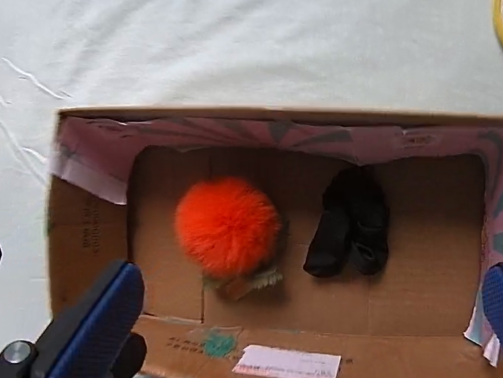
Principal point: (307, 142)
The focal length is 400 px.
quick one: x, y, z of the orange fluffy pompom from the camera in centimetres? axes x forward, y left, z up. (24.1, 5.1, -4.6)
